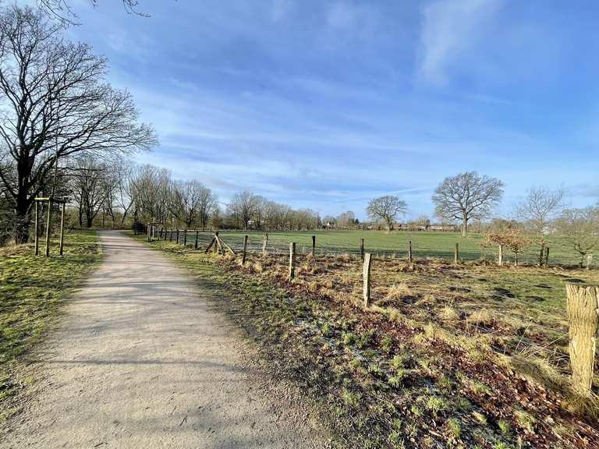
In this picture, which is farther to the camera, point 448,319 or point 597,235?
point 597,235

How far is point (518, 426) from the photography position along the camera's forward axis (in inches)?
99.8

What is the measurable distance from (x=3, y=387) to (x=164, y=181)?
179 ft

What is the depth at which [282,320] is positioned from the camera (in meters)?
5.11

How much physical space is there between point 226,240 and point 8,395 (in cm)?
2447

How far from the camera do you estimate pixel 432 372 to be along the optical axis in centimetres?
345

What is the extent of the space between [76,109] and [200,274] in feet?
48.8

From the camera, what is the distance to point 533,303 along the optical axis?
728 cm

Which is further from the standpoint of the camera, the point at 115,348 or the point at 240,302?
the point at 240,302

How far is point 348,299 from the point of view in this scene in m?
6.67

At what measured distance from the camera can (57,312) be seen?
503 centimetres

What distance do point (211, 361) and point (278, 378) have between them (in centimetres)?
97

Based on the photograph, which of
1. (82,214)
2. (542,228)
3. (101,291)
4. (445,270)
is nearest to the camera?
(101,291)

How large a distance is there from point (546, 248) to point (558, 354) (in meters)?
17.7

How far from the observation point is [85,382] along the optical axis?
2885 millimetres

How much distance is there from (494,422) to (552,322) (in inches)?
188

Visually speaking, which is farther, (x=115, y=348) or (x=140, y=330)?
(x=140, y=330)

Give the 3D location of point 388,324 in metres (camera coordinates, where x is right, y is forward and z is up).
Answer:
(1.81, 5.18, -2.03)

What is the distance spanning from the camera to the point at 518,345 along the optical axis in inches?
165

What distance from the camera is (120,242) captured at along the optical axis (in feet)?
68.1

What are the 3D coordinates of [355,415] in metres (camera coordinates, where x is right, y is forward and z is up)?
(0.56, 2.57, -1.93)

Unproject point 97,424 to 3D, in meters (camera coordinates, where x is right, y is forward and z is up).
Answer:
(-1.79, 2.28, -1.78)

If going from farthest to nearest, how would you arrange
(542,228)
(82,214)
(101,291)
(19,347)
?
(82,214) > (542,228) > (101,291) > (19,347)
